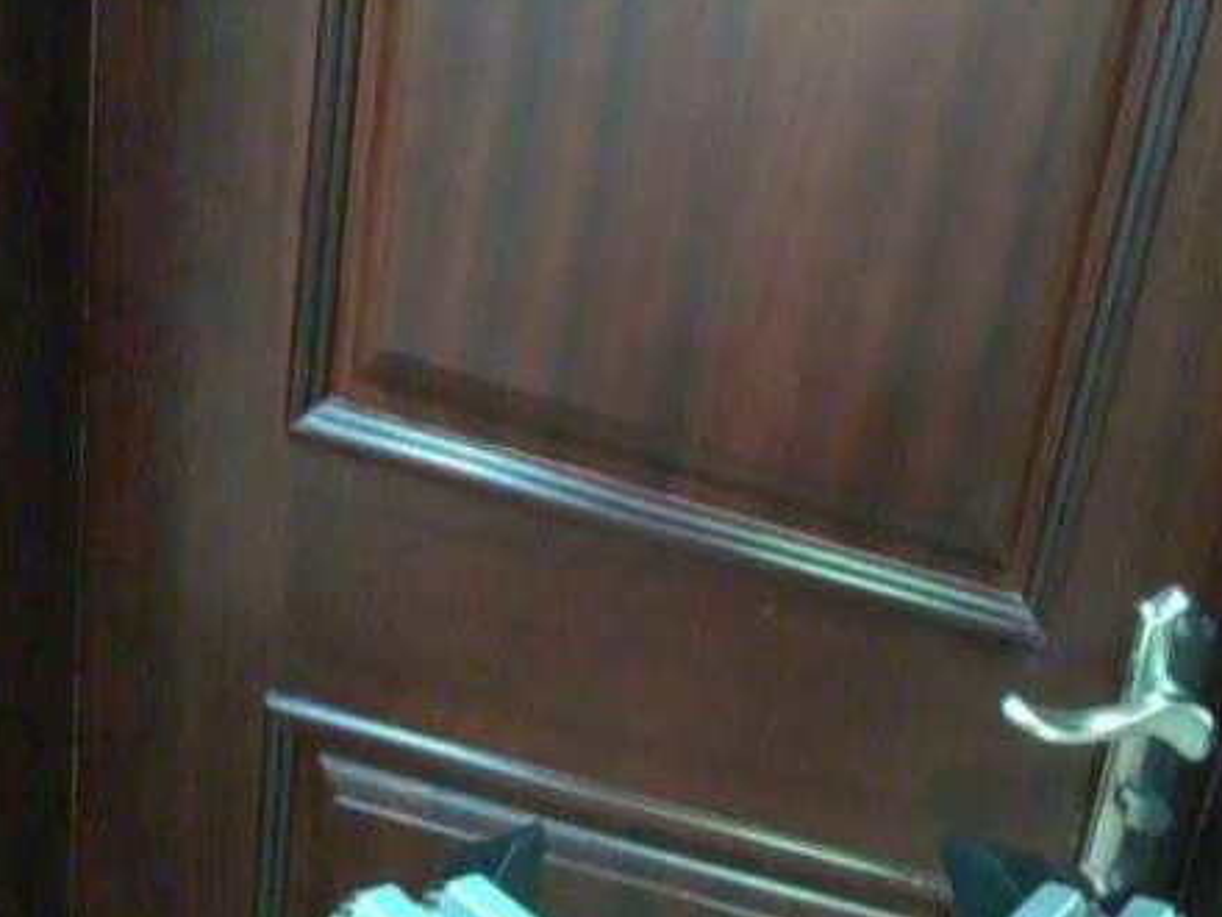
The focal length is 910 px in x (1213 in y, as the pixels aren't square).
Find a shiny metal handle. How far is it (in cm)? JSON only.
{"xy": [1162, 715], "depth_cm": 49.5}
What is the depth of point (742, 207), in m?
0.500
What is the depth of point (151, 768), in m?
0.569
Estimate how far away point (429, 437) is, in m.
0.524
